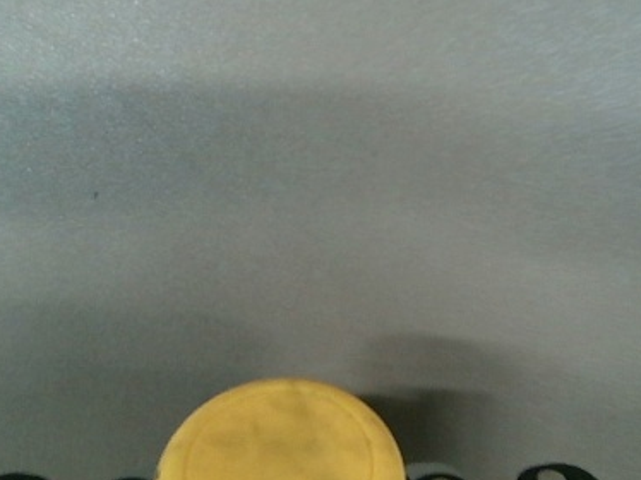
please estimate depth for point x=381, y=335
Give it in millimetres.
160 mm.
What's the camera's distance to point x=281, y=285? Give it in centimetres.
16.0 cm.
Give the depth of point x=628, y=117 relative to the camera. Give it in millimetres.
141 mm.
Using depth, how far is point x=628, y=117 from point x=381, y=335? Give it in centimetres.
7.5 cm.
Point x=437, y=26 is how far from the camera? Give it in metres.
0.144 m.
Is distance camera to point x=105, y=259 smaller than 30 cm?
Yes.
